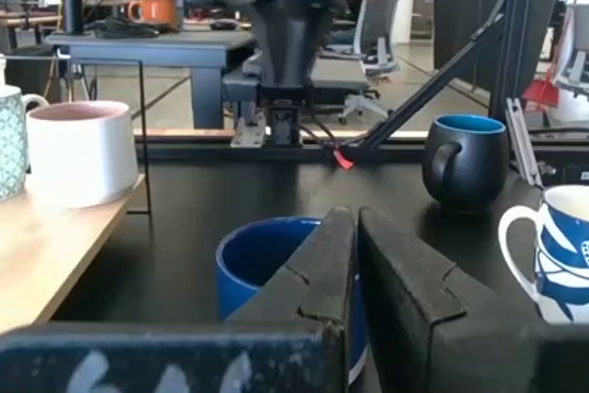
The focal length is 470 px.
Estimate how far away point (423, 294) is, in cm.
6.5
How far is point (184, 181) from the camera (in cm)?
67.3
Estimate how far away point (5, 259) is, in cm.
36.9
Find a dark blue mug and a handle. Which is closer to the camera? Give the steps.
Dark blue mug: at (256, 249), depth ≈ 34.9 cm
Handle: at (448, 149), depth ≈ 55.9 cm
Comparison: 34.9 < 55.9
Closer to the camera: dark blue mug
